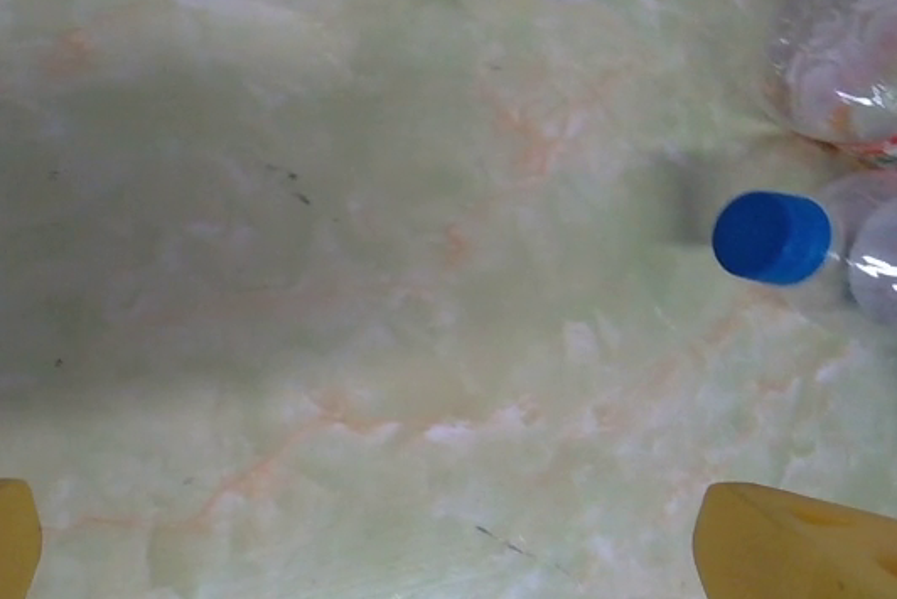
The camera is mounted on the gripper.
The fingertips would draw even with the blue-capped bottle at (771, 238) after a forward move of 120 mm.
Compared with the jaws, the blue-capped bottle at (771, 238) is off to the right.
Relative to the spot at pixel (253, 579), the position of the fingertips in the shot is higher.
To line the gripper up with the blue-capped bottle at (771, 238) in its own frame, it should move 128 mm to the right and 21 mm down.
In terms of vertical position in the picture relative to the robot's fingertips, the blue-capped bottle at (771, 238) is further up.
